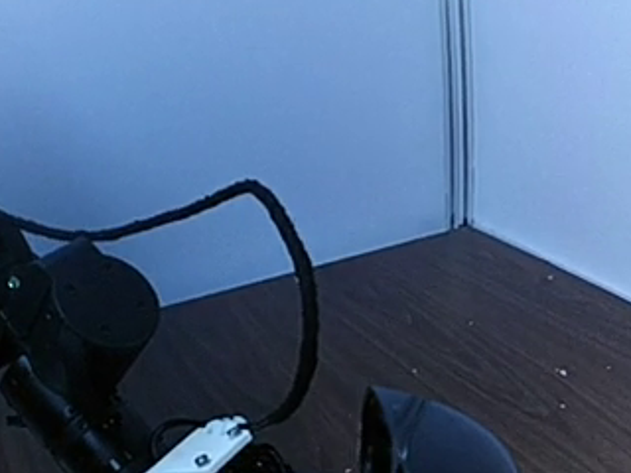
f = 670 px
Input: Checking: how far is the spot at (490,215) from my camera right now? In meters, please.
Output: Estimated at 0.964 m.
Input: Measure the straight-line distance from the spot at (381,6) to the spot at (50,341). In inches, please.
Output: My estimate is 27.5 in.
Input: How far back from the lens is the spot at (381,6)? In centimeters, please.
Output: 86.6 cm from the camera.
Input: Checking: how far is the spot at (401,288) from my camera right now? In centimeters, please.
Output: Depth: 78.6 cm.
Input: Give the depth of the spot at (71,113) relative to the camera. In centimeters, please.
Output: Roughly 72.1 cm from the viewpoint.
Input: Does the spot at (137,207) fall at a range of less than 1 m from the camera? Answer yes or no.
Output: yes
